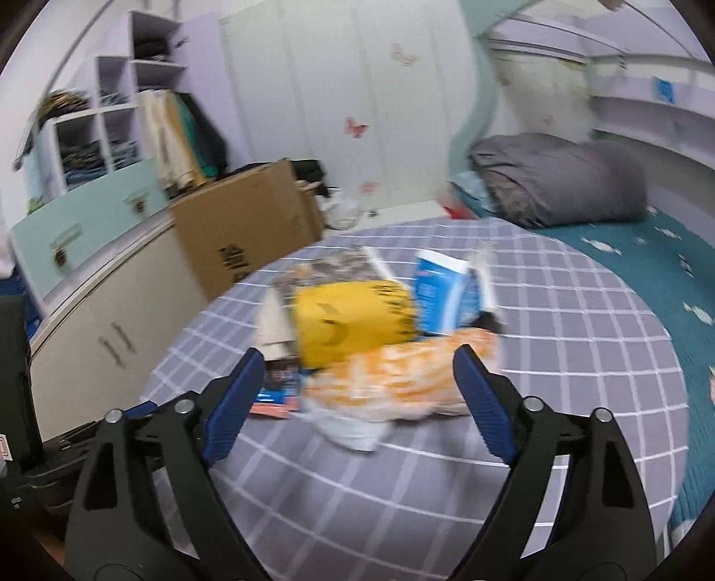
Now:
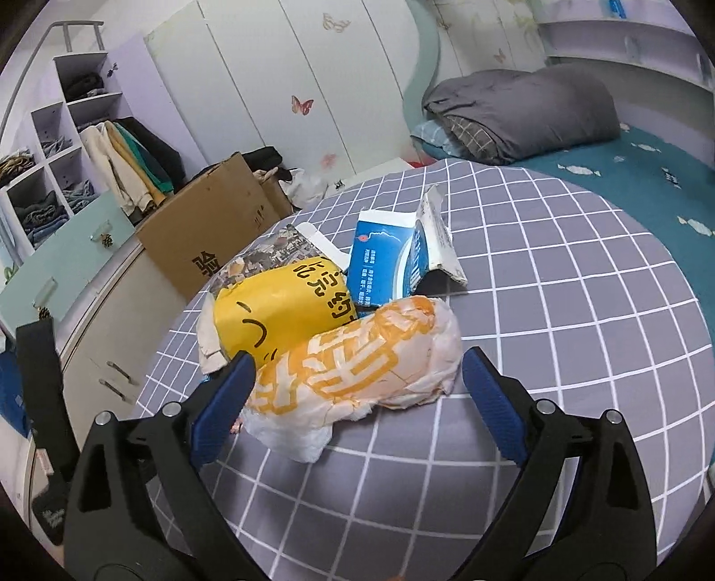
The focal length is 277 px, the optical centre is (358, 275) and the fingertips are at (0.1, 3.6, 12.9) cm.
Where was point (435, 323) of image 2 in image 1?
[494, 351]
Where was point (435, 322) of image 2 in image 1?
[494, 350]
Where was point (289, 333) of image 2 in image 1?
[360, 340]
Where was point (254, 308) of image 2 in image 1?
[339, 311]
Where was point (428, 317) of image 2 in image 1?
[489, 345]
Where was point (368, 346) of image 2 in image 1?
[441, 360]
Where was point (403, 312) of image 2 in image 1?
[471, 338]
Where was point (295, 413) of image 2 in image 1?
[364, 407]
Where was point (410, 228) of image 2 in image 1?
[462, 274]
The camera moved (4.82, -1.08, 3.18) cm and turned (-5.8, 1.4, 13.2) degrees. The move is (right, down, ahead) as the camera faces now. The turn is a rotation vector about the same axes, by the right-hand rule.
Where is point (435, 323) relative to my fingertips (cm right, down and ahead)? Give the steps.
In image 1: (494, 351)
Lens distortion: too large to triangulate
Estimated depth ~ 12.7 cm
Right of the camera = (x - centre x) * depth / focal length = (435 - 358) * 12.7 / 277 = 3.5 cm
Down from the camera = (y - centre y) * depth / focal length = (323 - 275) * 12.7 / 277 = 2.2 cm
Offset = (right, down, depth) - fingertips = (3.5, 2.2, 12.7) - (0.1, 3.6, 12.9) = (3.4, -1.4, -0.2) cm
If I closed now, would that point be between the fingertips? maybe
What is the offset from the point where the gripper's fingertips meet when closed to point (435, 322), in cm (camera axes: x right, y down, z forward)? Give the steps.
In image 1: (494, 350)
Lens distortion: too large to triangulate
Estimated depth ~ 12.7 cm
Right of the camera = (x - centre x) * depth / focal length = (435 - 358) * 12.7 / 277 = 3.5 cm
Down from the camera = (y - centre y) * depth / focal length = (322 - 275) * 12.7 / 277 = 2.2 cm
Offset = (right, down, depth) - fingertips = (3.5, 2.2, 12.7) - (0.1, 3.6, 12.9) = (3.4, -1.4, -0.2) cm
If I closed now, would that point be between the fingertips? maybe
